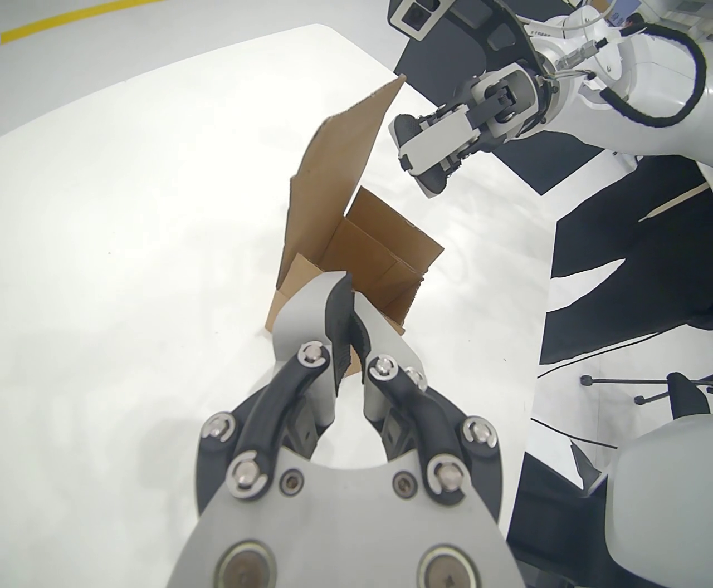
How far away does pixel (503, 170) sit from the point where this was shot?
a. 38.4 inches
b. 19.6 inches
b. 19.6 inches
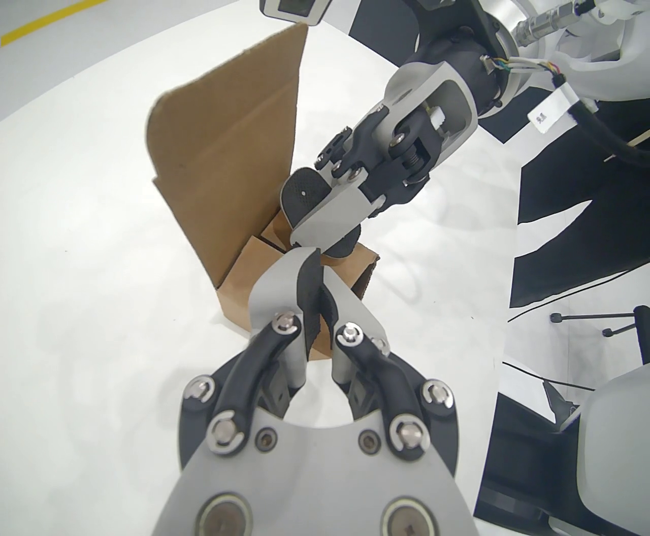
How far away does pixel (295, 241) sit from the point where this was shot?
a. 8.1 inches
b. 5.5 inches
b. 5.5 inches
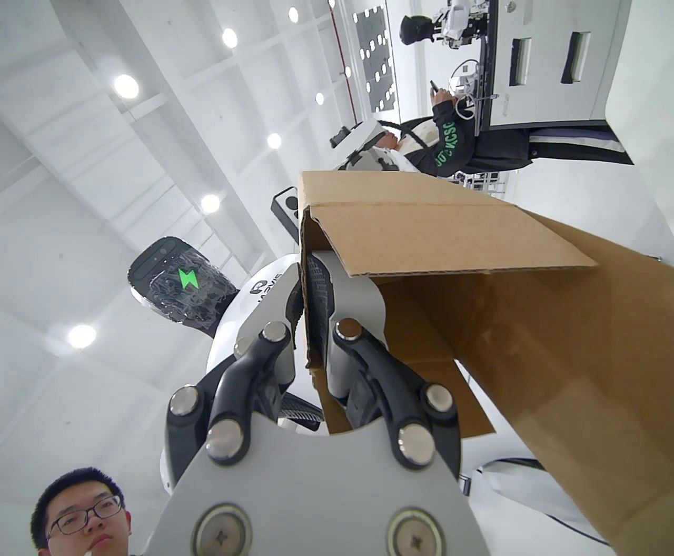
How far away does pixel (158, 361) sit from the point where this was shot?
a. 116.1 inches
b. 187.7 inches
a. 116.1 inches
